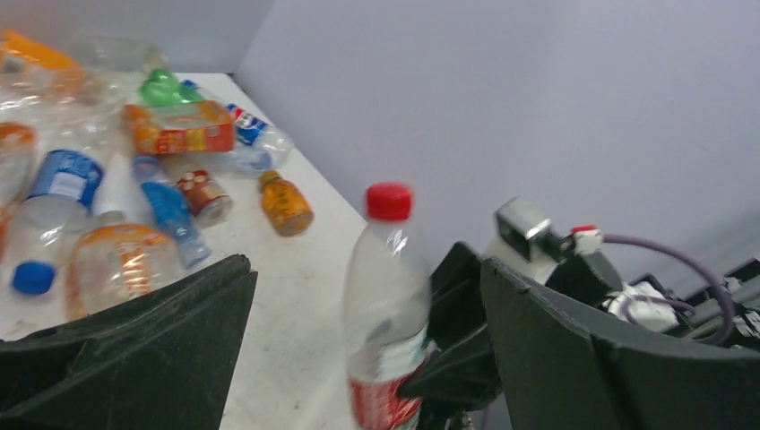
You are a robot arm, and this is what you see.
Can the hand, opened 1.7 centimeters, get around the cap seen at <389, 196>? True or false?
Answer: false
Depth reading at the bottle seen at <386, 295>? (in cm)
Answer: about 26.7 centimeters
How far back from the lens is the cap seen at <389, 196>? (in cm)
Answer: about 25.3 centimeters
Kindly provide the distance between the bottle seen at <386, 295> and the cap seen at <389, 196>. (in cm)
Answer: about 6.8 centimeters
